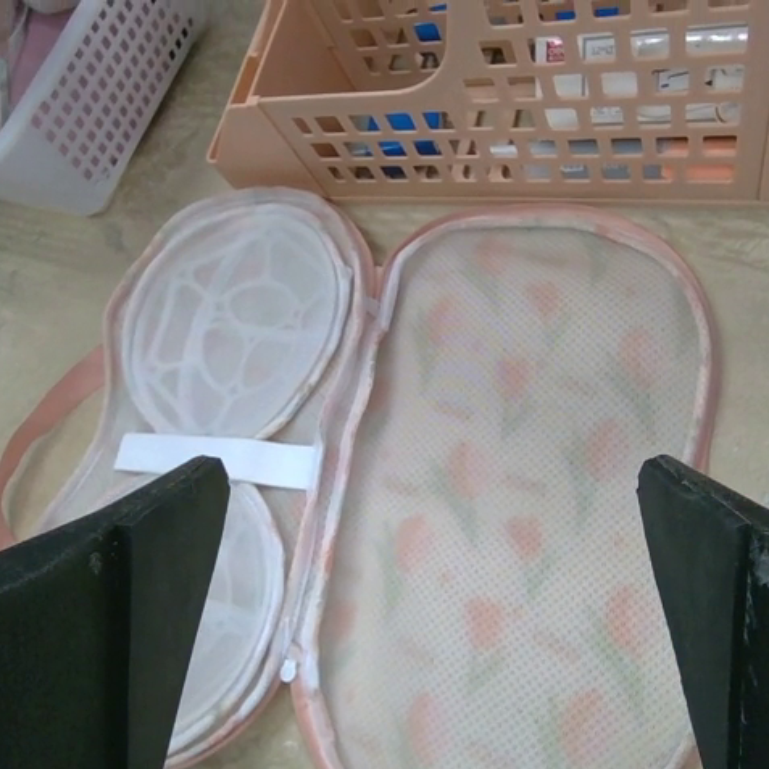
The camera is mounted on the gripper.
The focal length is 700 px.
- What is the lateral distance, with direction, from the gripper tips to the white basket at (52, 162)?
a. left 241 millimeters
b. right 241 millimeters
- a
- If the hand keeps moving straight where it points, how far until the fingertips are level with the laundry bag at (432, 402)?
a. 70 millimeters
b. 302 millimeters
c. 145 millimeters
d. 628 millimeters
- c
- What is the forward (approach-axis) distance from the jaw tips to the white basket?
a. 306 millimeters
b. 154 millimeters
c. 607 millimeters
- a
